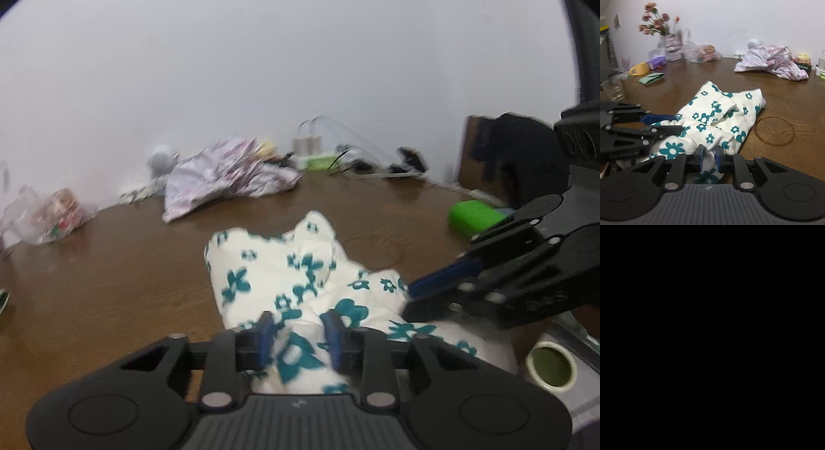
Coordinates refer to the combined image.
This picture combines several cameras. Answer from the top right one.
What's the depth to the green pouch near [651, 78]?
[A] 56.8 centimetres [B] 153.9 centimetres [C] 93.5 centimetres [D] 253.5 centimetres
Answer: A
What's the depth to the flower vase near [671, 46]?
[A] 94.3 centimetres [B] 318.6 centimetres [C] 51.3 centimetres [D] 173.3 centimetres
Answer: A
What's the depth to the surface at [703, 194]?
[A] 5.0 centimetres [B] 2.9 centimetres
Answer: A
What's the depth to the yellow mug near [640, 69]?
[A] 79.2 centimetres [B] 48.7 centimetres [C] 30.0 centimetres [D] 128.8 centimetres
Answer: A
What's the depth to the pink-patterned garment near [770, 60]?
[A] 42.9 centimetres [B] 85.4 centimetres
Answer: A
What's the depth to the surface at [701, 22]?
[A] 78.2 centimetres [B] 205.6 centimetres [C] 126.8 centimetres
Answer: A
